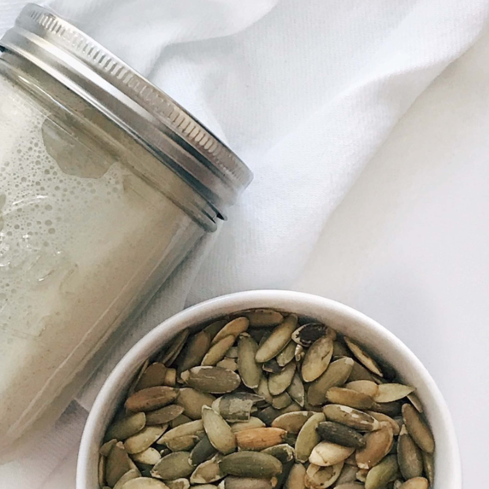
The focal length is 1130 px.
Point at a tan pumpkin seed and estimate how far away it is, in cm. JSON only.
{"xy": [211, 379], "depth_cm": 35.8}
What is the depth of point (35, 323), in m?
0.332
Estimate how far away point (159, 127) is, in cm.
32.3
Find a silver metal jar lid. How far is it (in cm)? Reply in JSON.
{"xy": [131, 104], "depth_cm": 32.1}
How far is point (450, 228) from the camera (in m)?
0.388
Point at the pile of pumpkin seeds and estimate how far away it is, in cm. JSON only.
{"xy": [265, 478], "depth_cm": 35.0}
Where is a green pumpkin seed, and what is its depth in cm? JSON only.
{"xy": [251, 465], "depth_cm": 35.0}
